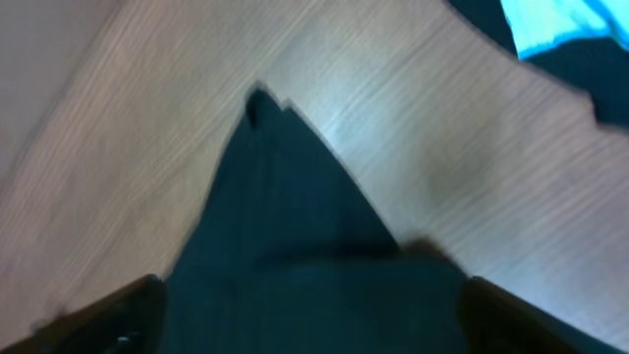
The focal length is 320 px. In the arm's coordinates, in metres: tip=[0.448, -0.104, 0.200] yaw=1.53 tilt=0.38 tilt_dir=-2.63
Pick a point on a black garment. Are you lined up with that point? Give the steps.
Black garment: pixel (588, 62)
Where the gripper would land: (359, 191)
Error right in the image ≈ 0.167 m
Error up in the image ≈ 0.104 m
Image right, in the arm's axes = (cos(yaw), sin(yaw)) = (cos(1.53), sin(1.53)) = (0.041, 0.999)
Image up, in the arm's axes = (-sin(yaw), cos(yaw)) = (-0.999, 0.041)
Move = error right × image right + error up × image up = 0.167 × (0.041, 0.999) + 0.104 × (-0.999, 0.041) = (-0.097, 0.171) m
New position = tip + move = (0.448, -0.104) + (-0.097, 0.171) = (0.351, 0.067) m
Distance to move = √((-0.097)² + 0.171²) = 0.197 m
Lined up (within 0.02 m)? 0.197 ≥ 0.02, so no
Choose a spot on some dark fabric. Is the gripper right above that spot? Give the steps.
Dark fabric: pixel (289, 283)
Where the gripper would land: (359, 191)
Error right in the image ≈ -0.067 m
Error up in the image ≈ -0.096 m
Image right, in the arm's axes = (cos(yaw), sin(yaw)) = (cos(1.53), sin(1.53)) = (0.041, 0.999)
Image up, in the arm's axes = (-sin(yaw), cos(yaw)) = (-0.999, 0.041)
Move = error right × image right + error up × image up = -0.067 × (0.041, 0.999) + (-0.096) × (-0.999, 0.041) = (0.093, -0.071) m
New position = tip + move = (0.448, -0.104) + (0.093, -0.071) = (0.541, -0.175) m
Distance to move = √(0.093² + (-0.071)²) = 0.117 m
Lined up (within 0.02 m)? 0.117 ≥ 0.02, so no
